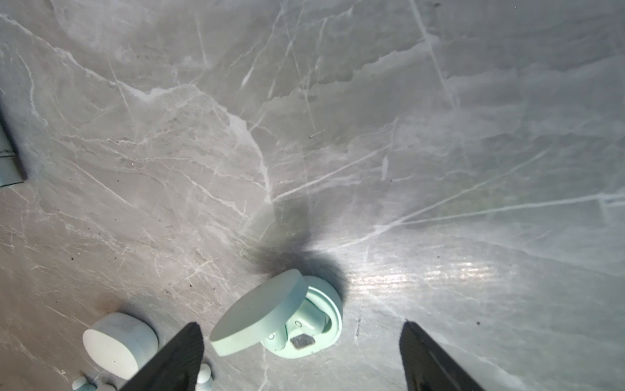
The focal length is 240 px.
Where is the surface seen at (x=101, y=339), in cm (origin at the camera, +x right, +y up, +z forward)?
(-17.2, -10.9, 18.8)

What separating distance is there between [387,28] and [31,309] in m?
0.420

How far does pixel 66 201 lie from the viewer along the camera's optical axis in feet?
0.635

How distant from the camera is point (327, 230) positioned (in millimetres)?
141

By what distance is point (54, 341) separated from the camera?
0.853ft

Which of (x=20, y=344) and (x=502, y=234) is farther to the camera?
(x=20, y=344)

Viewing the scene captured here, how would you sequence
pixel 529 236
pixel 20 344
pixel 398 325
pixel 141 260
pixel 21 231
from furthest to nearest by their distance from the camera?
pixel 20 344, pixel 21 231, pixel 141 260, pixel 398 325, pixel 529 236

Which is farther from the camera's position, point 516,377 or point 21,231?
point 21,231

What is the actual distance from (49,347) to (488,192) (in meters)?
0.447

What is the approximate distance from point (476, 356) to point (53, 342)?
41.0cm

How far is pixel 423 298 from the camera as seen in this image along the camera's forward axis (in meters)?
0.138

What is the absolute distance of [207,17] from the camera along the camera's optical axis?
5.00 inches

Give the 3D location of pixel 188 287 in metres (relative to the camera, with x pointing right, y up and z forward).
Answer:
(-0.096, -0.066, 0.182)

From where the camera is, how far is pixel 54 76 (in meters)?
0.163

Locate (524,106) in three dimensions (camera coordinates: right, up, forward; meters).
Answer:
(0.088, 0.034, 0.105)

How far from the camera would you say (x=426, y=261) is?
0.132m

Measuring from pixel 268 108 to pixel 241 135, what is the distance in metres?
0.022

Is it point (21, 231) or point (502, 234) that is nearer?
point (502, 234)

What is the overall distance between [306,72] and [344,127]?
0.105 feet

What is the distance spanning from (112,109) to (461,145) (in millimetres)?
210

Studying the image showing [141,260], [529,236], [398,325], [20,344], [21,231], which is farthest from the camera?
[20,344]

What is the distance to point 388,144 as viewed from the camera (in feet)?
0.399

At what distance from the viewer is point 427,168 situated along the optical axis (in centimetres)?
12.0
